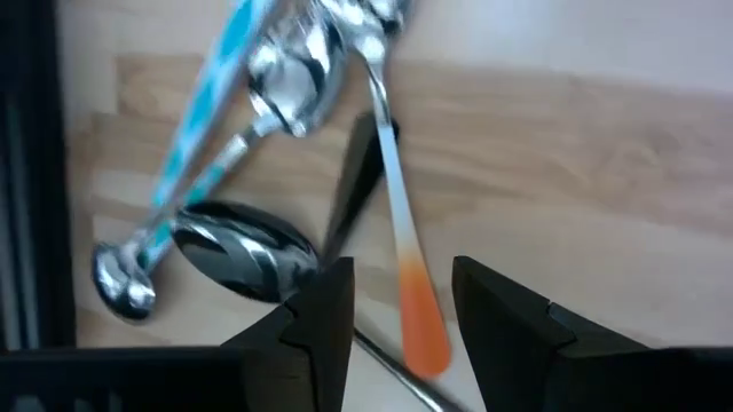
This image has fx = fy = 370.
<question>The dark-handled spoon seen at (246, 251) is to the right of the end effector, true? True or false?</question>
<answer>False.</answer>
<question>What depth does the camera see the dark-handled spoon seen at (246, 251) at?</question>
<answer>~157mm.</answer>
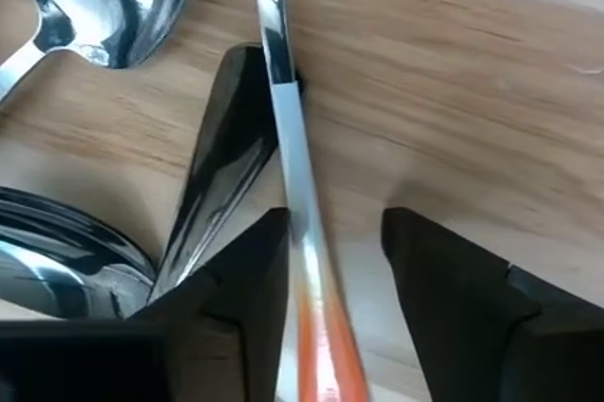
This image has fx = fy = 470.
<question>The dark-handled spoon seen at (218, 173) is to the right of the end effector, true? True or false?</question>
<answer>False.</answer>
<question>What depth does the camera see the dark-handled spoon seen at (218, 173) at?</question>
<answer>~108mm.</answer>
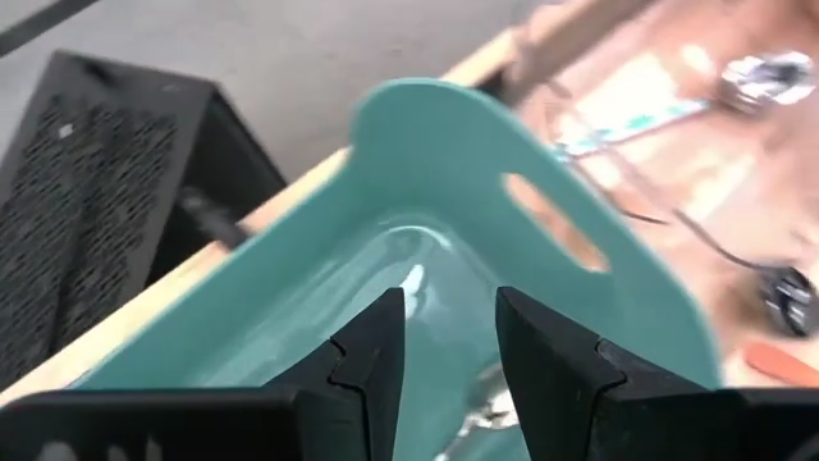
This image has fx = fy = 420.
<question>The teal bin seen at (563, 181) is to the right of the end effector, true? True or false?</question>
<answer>True.</answer>
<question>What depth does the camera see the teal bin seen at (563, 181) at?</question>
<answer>~161mm.</answer>
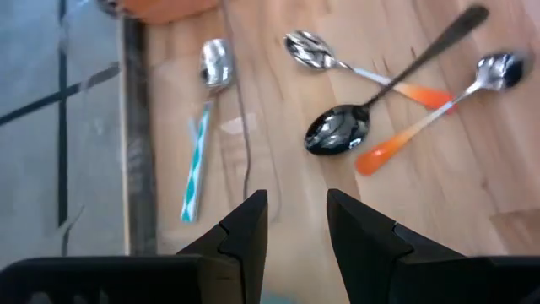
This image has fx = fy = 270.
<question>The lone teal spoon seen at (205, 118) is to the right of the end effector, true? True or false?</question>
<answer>False.</answer>
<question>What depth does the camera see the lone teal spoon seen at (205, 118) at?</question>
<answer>~309mm.</answer>
